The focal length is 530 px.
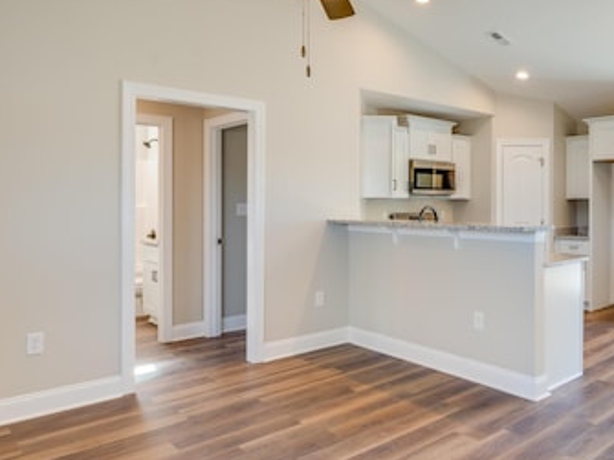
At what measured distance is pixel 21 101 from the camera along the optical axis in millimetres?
3505

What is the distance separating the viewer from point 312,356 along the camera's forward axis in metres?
4.58

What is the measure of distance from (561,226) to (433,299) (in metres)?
3.03

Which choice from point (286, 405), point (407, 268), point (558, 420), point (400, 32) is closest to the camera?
point (558, 420)

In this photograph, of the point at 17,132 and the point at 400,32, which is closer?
the point at 17,132

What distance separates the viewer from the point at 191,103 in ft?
13.5

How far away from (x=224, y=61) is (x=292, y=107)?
66 cm

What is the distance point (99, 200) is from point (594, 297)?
5194 mm

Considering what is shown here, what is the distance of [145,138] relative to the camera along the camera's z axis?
6666 mm

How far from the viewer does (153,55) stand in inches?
153

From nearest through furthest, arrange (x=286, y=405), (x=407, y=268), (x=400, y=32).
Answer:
(x=286, y=405) → (x=407, y=268) → (x=400, y=32)

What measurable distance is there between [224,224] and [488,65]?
3.16 metres

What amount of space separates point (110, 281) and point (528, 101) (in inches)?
188

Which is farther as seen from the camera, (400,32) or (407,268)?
(400,32)

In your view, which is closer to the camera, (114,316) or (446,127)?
(114,316)

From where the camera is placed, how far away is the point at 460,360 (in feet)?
12.6

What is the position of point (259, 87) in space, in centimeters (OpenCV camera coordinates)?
(-35, -115, 435)

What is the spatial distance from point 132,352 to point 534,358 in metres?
2.70

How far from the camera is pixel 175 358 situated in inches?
186

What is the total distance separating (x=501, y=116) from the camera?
19.7ft

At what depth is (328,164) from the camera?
477cm

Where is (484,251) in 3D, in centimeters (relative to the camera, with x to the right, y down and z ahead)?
(127, 16, 362)

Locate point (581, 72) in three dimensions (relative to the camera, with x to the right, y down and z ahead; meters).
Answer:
(2.77, -1.59, 4.88)
